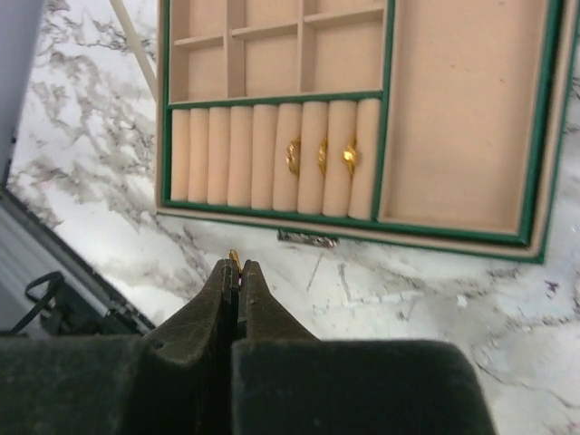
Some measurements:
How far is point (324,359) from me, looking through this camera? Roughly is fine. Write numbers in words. Three centimetres
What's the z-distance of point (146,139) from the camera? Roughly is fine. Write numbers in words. Thirty-five centimetres
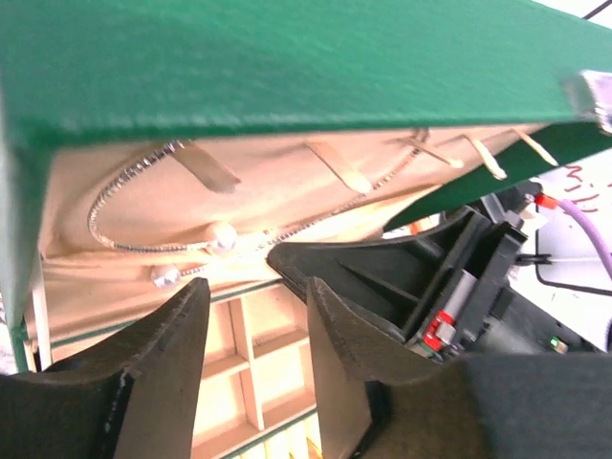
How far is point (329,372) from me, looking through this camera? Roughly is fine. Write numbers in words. Eight centimetres
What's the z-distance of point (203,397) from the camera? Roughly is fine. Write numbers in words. Twenty-two centimetres
